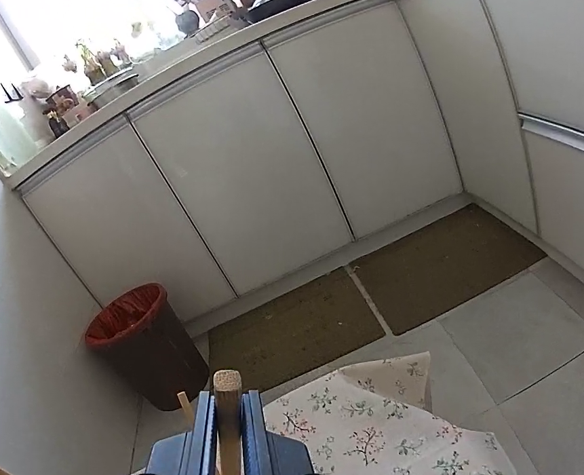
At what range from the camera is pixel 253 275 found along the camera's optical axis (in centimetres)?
126.8

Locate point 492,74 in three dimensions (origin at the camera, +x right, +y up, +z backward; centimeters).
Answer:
(45.2, 37.4, -81.0)

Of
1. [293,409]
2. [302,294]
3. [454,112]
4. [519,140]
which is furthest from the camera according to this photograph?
[302,294]

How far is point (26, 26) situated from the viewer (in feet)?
4.49

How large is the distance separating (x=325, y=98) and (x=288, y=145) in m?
0.17

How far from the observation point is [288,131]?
3.655 feet

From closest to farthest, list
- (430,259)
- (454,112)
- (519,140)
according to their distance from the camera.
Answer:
(519,140) < (454,112) < (430,259)

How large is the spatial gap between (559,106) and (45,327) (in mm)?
1238

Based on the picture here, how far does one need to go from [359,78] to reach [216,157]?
1.470ft

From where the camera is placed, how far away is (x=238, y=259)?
1236 mm

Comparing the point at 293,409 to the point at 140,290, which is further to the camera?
the point at 140,290

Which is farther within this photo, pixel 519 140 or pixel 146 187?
pixel 146 187

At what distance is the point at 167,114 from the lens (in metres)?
1.04

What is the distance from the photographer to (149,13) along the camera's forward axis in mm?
1451

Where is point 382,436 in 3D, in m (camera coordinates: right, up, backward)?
(0.122, -0.247, -0.483)

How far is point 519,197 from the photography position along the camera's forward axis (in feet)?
3.13

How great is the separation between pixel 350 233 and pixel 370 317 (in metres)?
0.29

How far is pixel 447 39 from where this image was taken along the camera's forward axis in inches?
35.57

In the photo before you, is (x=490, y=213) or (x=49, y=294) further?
(x=490, y=213)

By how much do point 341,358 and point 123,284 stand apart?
68.7 cm

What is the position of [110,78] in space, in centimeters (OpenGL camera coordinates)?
(-65.8, 63.1, -140.8)

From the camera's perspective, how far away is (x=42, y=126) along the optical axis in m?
1.32

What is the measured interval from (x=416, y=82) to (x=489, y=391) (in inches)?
32.70
